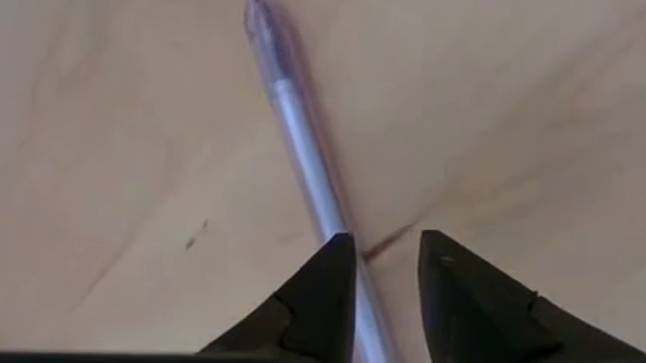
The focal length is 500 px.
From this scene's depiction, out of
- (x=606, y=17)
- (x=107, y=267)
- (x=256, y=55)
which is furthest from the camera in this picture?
(x=107, y=267)

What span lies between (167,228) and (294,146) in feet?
0.157

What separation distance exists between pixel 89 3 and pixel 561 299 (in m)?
0.148

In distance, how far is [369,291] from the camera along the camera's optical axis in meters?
0.132

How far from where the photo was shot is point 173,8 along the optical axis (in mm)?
132

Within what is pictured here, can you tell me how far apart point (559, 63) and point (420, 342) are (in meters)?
0.070

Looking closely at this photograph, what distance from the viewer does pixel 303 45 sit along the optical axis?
0.125 m

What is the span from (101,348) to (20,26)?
0.103 m

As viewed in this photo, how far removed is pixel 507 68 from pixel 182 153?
0.088 metres

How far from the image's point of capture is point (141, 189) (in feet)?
0.478

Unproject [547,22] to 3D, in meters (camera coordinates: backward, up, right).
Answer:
(-0.109, 0.036, 0.050)

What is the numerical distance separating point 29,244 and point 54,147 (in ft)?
0.114

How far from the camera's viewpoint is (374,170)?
0.414ft

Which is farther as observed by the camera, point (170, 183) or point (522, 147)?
point (170, 183)

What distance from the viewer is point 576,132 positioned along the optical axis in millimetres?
112

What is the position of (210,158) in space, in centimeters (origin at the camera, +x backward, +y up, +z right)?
(-13.8, 0.6, -3.1)

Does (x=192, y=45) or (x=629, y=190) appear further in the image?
(x=192, y=45)

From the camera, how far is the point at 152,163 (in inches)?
5.63

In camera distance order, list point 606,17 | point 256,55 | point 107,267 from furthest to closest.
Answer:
point 107,267
point 256,55
point 606,17

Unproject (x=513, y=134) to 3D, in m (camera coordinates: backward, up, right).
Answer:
(-0.116, 0.011, 0.045)

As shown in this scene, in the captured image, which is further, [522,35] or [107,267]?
[107,267]

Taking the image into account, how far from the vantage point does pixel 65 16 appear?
0.141 meters

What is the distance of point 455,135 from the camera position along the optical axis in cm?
11.9
